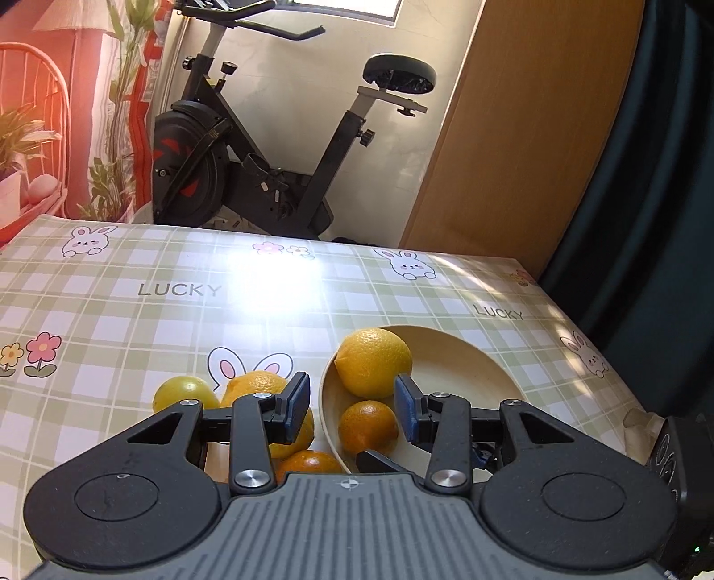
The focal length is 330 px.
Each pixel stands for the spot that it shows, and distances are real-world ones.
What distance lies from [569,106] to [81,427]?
802 millimetres

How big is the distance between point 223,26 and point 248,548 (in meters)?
1.220

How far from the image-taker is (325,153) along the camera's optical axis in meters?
0.924

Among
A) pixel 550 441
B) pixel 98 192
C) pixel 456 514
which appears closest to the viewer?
pixel 456 514

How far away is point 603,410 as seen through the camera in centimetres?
32.2

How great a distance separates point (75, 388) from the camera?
19.3 cm

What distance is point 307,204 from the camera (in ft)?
3.379

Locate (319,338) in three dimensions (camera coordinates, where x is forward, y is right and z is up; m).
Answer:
(0.318, -0.029, -0.036)

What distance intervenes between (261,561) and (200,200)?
4.068 ft

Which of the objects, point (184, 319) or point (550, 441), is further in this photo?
point (184, 319)

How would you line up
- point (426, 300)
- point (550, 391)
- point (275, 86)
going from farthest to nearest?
point (275, 86)
point (426, 300)
point (550, 391)

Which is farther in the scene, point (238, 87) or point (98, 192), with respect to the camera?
point (238, 87)

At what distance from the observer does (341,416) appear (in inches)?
9.47

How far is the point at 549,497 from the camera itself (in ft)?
0.159

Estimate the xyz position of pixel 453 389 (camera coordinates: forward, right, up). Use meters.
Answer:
(0.301, 0.099, -0.085)

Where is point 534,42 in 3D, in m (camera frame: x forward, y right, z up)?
(0.393, 0.333, 0.466)

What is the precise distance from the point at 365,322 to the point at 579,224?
1.679 feet

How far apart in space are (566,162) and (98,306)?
0.756 m

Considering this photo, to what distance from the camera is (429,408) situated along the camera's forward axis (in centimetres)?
10.9

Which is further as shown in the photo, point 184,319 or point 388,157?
point 388,157

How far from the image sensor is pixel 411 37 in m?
0.884

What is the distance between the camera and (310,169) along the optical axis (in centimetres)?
127.8

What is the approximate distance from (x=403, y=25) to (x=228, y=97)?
74.8 cm
